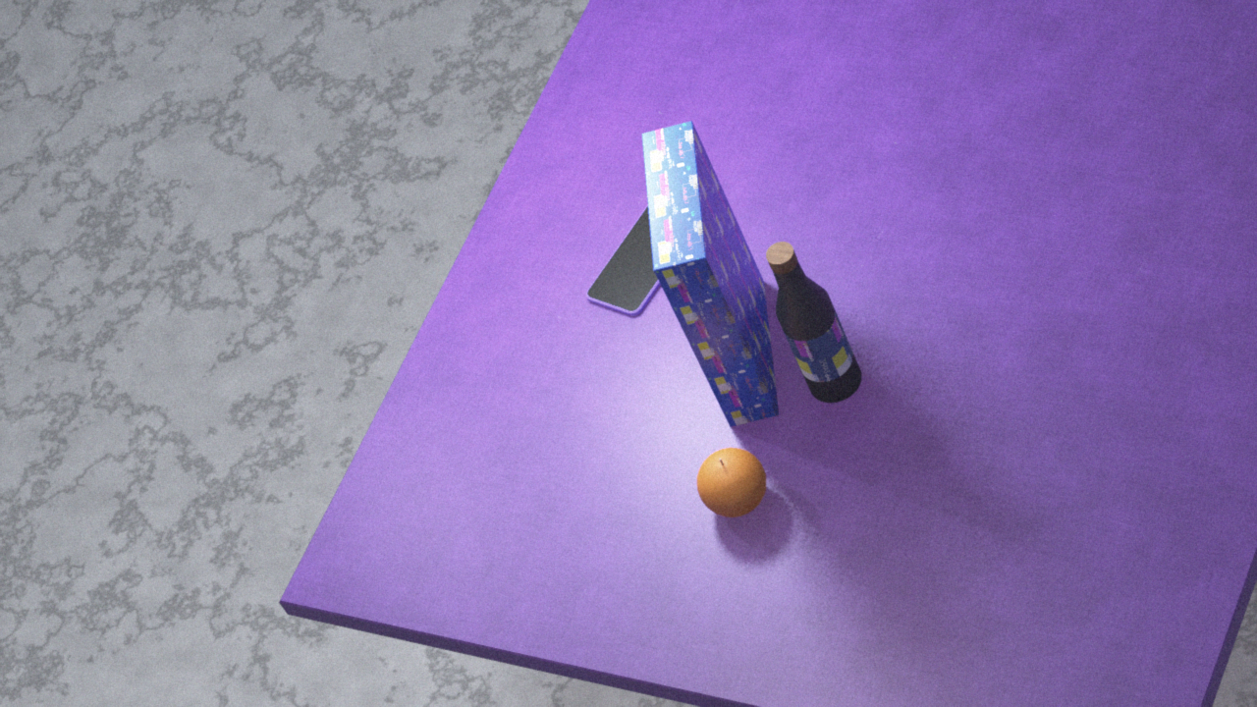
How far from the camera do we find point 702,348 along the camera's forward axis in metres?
3.518

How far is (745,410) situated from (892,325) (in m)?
0.191

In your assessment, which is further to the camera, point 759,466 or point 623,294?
point 623,294

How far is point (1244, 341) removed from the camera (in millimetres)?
3489

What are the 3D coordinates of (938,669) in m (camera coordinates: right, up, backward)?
(0.315, -0.321, -3.363)

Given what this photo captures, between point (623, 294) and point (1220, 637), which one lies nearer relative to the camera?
point (1220, 637)

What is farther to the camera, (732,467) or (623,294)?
(623,294)

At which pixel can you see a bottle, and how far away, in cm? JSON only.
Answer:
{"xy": [812, 329], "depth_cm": 350.5}

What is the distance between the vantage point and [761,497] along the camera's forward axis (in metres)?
3.527

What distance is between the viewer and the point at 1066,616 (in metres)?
3.354

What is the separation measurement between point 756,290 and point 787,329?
165 mm

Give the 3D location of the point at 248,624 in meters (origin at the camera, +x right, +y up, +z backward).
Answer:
(-0.559, -0.398, -4.865)

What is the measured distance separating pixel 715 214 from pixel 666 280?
13.3cm

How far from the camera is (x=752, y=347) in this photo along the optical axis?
3.555 m

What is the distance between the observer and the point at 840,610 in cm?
344.3

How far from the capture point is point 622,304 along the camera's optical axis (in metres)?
3.772

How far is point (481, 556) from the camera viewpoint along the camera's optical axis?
3.629 m

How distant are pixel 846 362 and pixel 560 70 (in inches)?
26.33
